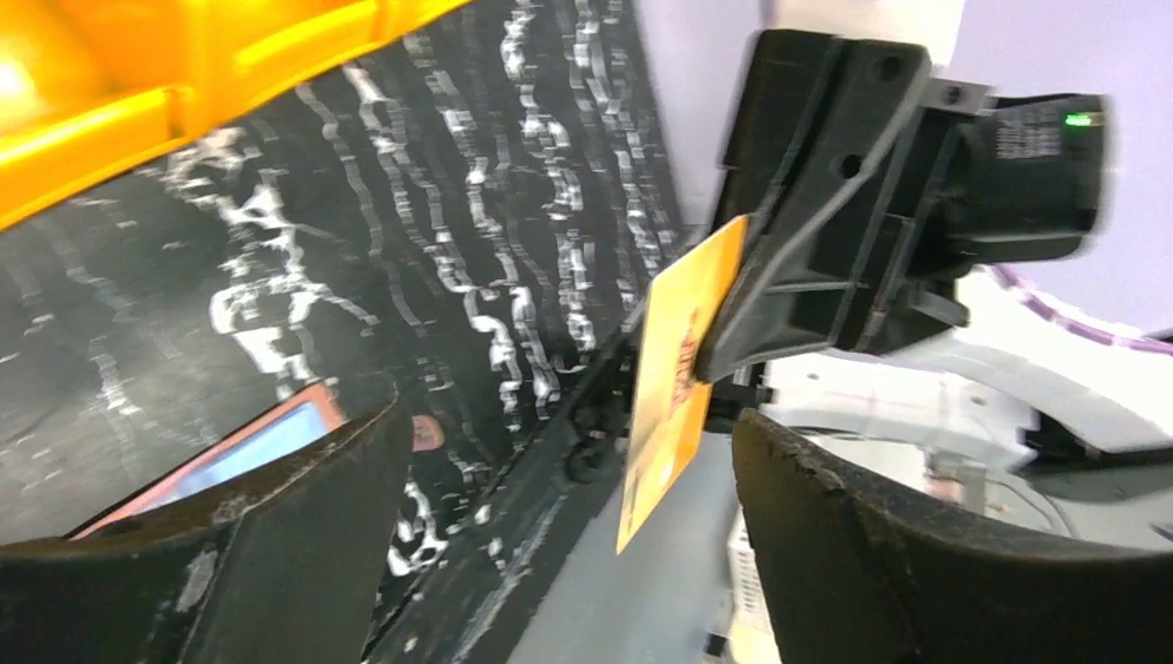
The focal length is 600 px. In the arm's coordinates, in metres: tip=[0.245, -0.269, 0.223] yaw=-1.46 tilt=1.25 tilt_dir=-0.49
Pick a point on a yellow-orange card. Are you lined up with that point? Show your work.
Yellow-orange card: at (690, 287)
Going straight down, the gripper lands at: (157, 384)
Gap right in the image: about 0.013 m
Gap up in the image: about 0.031 m
Image right, in the arm's axes = (cos(yaw), sin(yaw)) = (cos(-1.46), sin(-1.46)) = (0.111, -0.994)
Image up, in the arm's axes = (-sin(yaw), cos(yaw)) = (0.994, 0.111)
Move = gap right * image right + gap up * image up = 0.013 * (0.111, -0.994) + 0.031 * (0.994, 0.111) = (0.032, -0.009) m
Goal = tip + move = (0.245, -0.269) + (0.032, -0.009) = (0.277, -0.278) m
Length of the move = sqrt(0.032^2 + (-0.009)^2) = 0.033 m
Lined up (within 0.02 m)? 0.033 >= 0.02, so no
